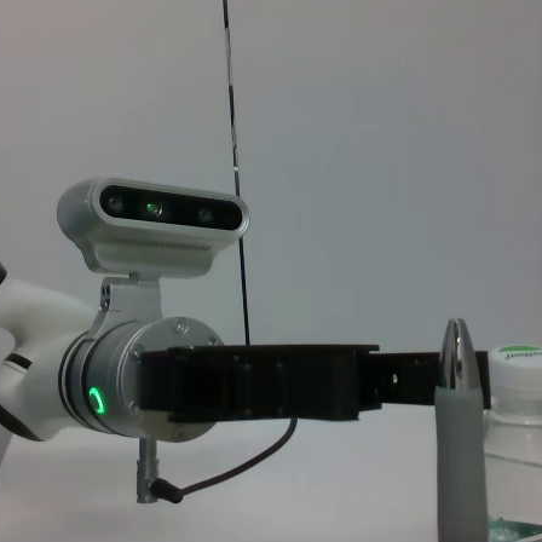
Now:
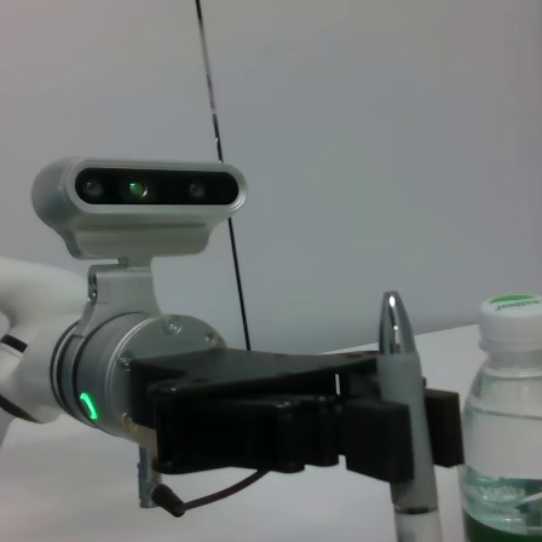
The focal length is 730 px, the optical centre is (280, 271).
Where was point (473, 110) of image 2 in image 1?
[483, 163]
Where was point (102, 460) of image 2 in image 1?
[101, 479]
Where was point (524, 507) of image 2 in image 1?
out of view
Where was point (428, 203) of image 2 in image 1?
[434, 249]
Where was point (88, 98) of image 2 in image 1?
[114, 125]
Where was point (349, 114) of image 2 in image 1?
[363, 158]
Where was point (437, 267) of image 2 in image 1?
[439, 312]
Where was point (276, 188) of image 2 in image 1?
[288, 223]
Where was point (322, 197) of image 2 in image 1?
[332, 236]
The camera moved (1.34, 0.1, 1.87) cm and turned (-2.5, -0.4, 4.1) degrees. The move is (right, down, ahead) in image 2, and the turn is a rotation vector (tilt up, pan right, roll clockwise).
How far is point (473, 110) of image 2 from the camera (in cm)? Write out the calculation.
In image 1: (483, 163)
Lens distortion: small
Without the rotation = (483, 163) rotated by (2.5, 0.4, -4.1) degrees = (481, 115)
Disparity in x = 481 - 473 = 8 px, too small to triangulate
Estimated depth ≈ 76.3 cm
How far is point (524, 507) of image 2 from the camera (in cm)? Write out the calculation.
In image 1: out of view, so can't triangulate
Estimated depth ≈ 31.6 cm
